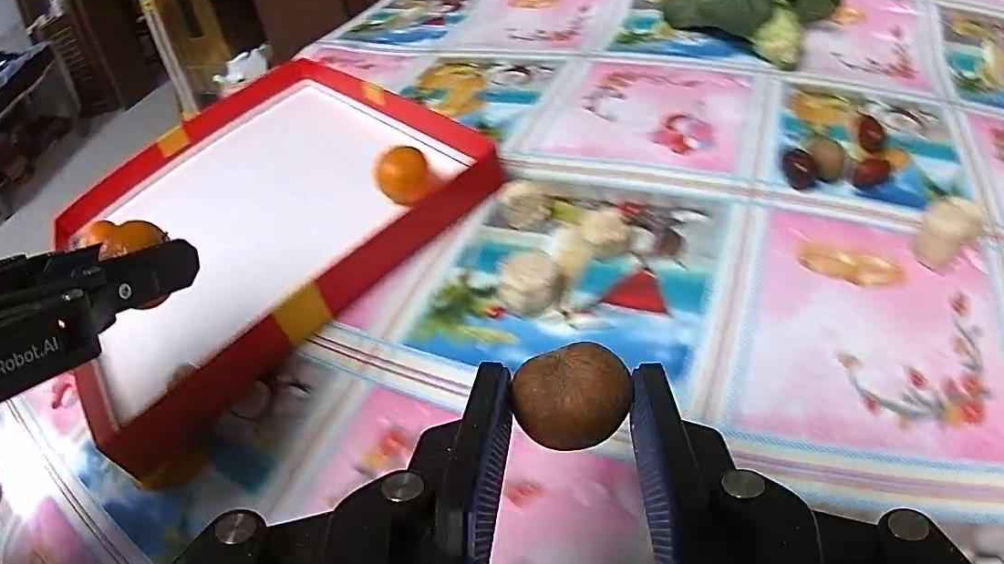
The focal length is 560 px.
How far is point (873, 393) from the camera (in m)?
0.19
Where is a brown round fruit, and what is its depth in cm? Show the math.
Pixel: (574, 391)
Opposite edges: (556, 349), (590, 447)
Apparent size = √((590 - 556)² + (447 - 349)²) = 104 px
True size ≈ 2.2 cm
Distance = focal length · true size / apparent size = 560 · 2.2 / 104 = 11.8 cm
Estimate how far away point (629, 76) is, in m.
0.40
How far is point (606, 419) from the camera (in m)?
0.11
